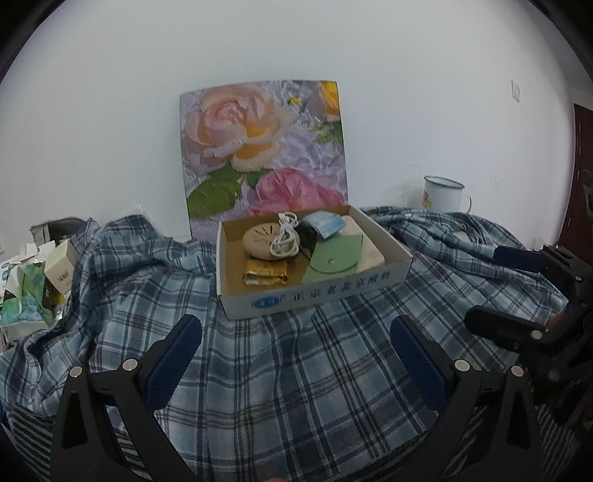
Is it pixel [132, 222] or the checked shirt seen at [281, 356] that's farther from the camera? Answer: pixel [132, 222]
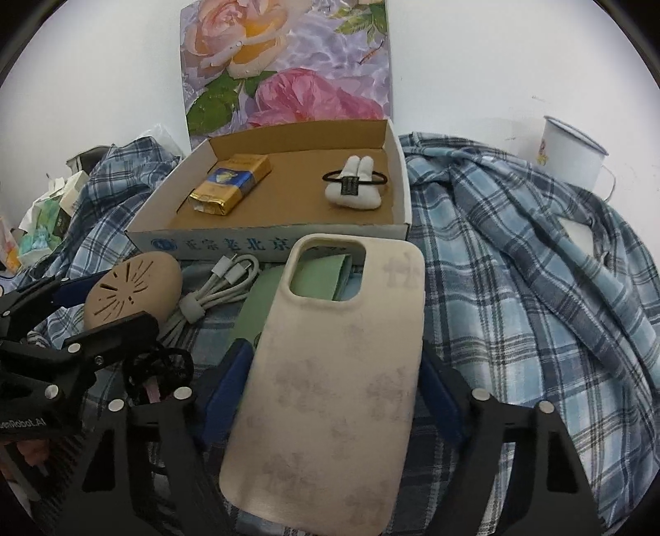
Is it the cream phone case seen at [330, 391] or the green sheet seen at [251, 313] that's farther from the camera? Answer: the green sheet
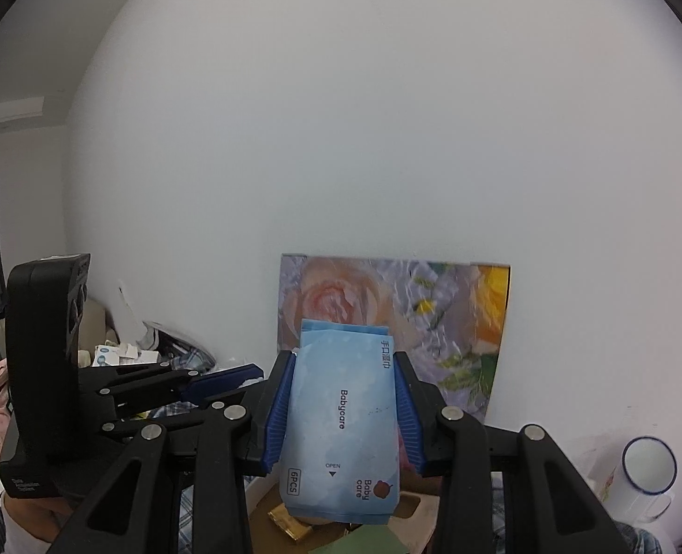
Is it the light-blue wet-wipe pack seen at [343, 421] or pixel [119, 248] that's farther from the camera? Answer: pixel [119, 248]
